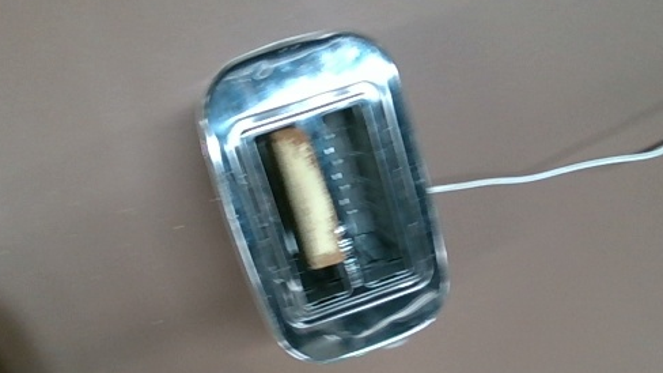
If only a small saucer is free to put one down on, which would fit on it more easily, the bread @ (x=305, y=198) or the toaster @ (x=322, y=321)? the bread
Which would more easily pass through a narrow gap, the bread @ (x=305, y=198) or the toaster @ (x=322, y=321)? the bread
If each object's y is its pixel distance from the top edge of the image, which is farther from zero, the bread @ (x=305, y=198) or the toaster @ (x=322, y=321)? the toaster
Scanning this photo from bottom to top, which of the toaster @ (x=322, y=321) or the bread @ (x=305, y=198) do you reach last? the bread
